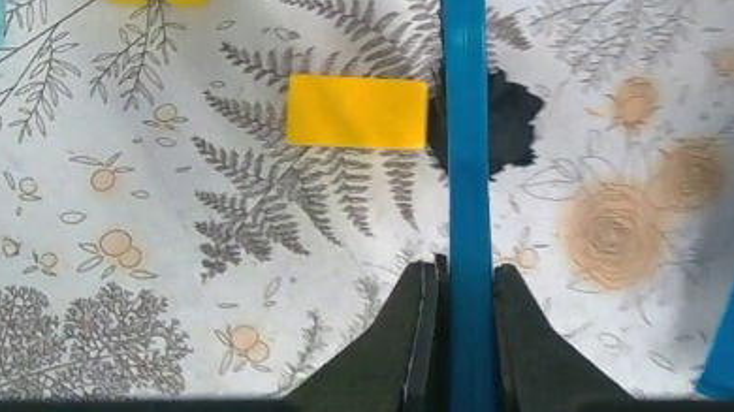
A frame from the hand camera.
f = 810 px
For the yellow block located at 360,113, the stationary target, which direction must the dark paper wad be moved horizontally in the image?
Left.
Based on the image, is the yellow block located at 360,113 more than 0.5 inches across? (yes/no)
Yes.
